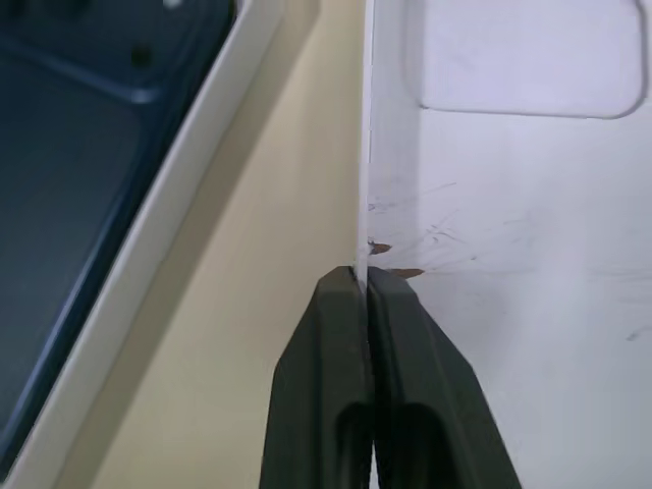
The spot at pixel (600, 70) — depth?
Options: 0.08 meters | 0.19 meters | 0.12 meters
0.12 meters
Please report the distance between the lens and the spot at pixel (89, 301).
Options: 0.22 meters | 0.11 meters | 0.44 meters
0.11 meters
How far are the spot at pixel (89, 301) and the spot at pixel (440, 365) from each other?
Options: 0.05 meters | 0.09 meters | 0.02 meters | 0.01 meters
0.09 meters
Tell me the distance from the viewpoint to the spot at pixel (522, 273).
Options: 0.16 meters | 0.11 meters
0.11 meters
Using depth, how far is the spot at pixel (522, 273) from the spot at pixel (600, 70)?
Options: 0.14 meters | 0.07 meters
0.07 meters
From the camera, how far is the spot at pixel (440, 365)?
Options: 0.03 meters | 0.06 meters
0.06 meters
Is the camera more than 0.066 meters away from the spot at pixel (540, 253)?
Options: Yes | No
Yes
